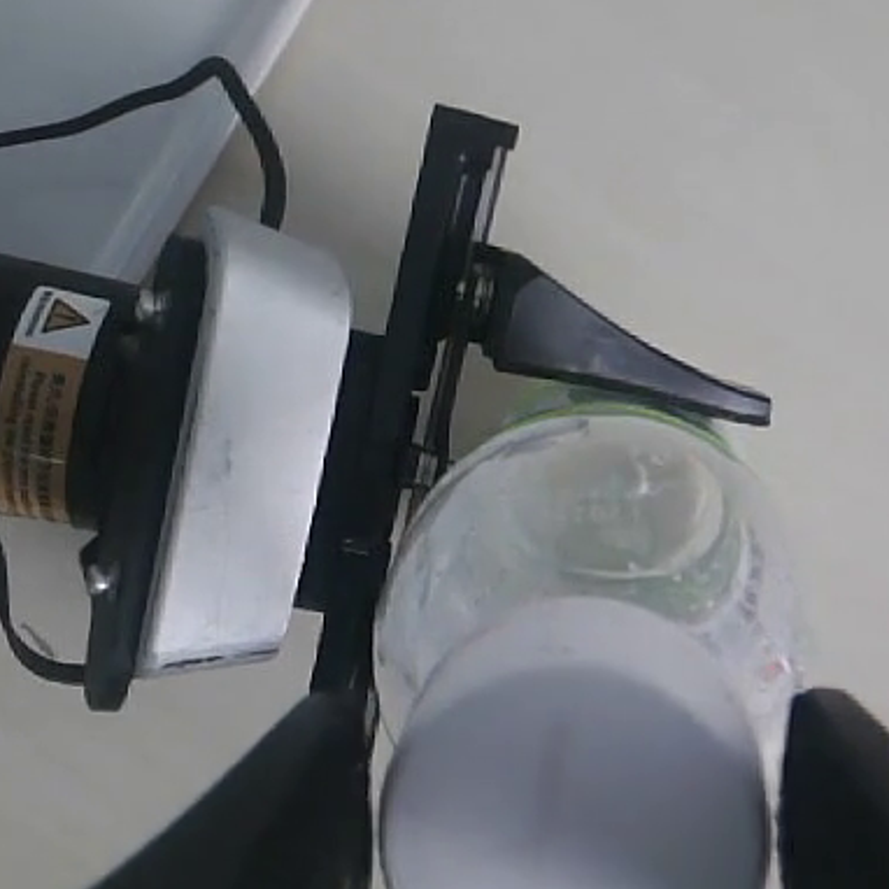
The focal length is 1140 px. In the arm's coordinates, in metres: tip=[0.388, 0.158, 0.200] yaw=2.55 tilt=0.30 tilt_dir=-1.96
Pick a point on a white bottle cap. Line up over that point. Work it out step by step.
White bottle cap: pixel (578, 838)
Where the gripper would land: (582, 778)
Gap right in the picture ≈ 0.000 m
Gap up in the picture ≈ -0.002 m
Picture right, in the arm's axes = (cos(yaw), sin(yaw)) = (cos(2.55), sin(2.55)) = (-0.830, 0.558)
Picture up, in the arm's axes = (-sin(yaw), cos(yaw)) = (-0.558, -0.830)
Move = gap right * picture right + gap up * picture up = 0.000 * (-0.830, 0.558) + (-0.002) * (-0.558, -0.830) = (0.001, 0.002) m
Goal = tip + move = (0.388, 0.158) + (0.001, 0.002) = (0.389, 0.160) m
Length of the move = sqrt(0.001^2 + 0.002^2) = 0.002 m
Lined up before moving (within 0.02 m)? 0.002 < 0.02, so yes
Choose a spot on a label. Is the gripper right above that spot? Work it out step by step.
Label: pixel (61, 322)
Where the gripper would land: (582, 778)
Gap right in the picture ≈ -0.113 m
Gap up in the picture ≈ 0.051 m
Picture right, in the arm's axes = (cos(yaw), sin(yaw)) = (cos(2.55), sin(2.55)) = (-0.830, 0.558)
Picture up, in the arm's axes = (-sin(yaw), cos(yaw)) = (-0.558, -0.830)
Move = gap right * picture right + gap up * picture up = -0.113 * (-0.830, 0.558) + 0.051 * (-0.558, -0.830) = (0.065, -0.105) m
Goal = tip + move = (0.388, 0.158) + (0.065, -0.105) = (0.453, 0.053) m
Length of the move = sqrt(0.065^2 + (-0.105)^2) = 0.123 m
Lined up (within 0.02 m)? 0.123 >= 0.02, so no
